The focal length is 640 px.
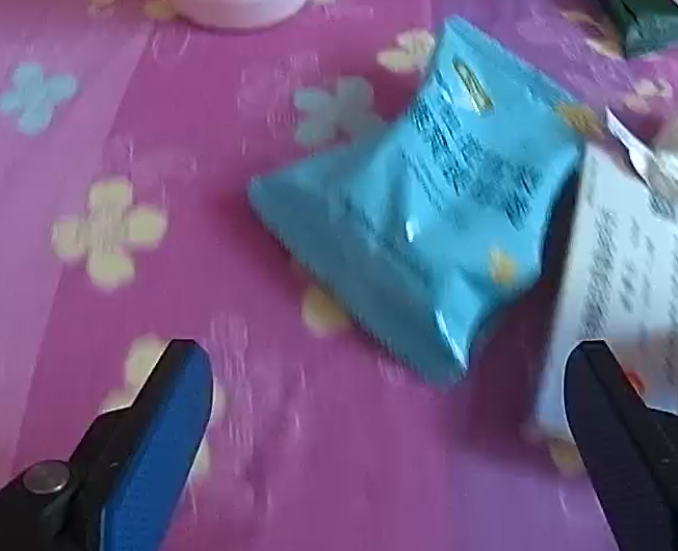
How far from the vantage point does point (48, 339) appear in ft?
0.617

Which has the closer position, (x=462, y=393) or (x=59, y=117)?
(x=462, y=393)

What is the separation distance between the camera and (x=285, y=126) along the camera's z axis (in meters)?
0.240

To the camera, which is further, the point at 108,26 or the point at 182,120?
the point at 108,26

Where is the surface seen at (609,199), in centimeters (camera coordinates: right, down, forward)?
(9.5, -2.5, 20.8)

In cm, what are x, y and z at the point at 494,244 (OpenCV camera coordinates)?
(4.7, -0.9, 19.1)

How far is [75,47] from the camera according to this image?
255 mm

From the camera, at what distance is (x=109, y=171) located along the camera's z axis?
0.731ft

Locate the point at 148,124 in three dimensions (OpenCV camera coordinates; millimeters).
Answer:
(-75, -57, 236)

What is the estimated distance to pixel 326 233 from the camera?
19.8cm

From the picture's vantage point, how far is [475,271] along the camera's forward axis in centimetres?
18.7

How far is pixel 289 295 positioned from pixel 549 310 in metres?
0.087

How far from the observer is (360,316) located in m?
0.198

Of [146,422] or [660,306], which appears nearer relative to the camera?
[146,422]

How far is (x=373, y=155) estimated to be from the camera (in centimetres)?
19.5

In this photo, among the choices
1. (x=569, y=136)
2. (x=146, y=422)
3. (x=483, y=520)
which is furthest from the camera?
(x=569, y=136)

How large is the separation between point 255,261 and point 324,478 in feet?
0.245

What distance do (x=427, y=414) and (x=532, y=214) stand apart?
72 millimetres

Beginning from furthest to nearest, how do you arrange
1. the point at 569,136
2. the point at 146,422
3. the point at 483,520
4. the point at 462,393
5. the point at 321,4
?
1. the point at 321,4
2. the point at 569,136
3. the point at 462,393
4. the point at 483,520
5. the point at 146,422

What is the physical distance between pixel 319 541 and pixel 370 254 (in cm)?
8.5

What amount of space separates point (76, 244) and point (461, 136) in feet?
0.453

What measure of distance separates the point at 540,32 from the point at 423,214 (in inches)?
6.16

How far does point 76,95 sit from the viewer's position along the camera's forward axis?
241mm
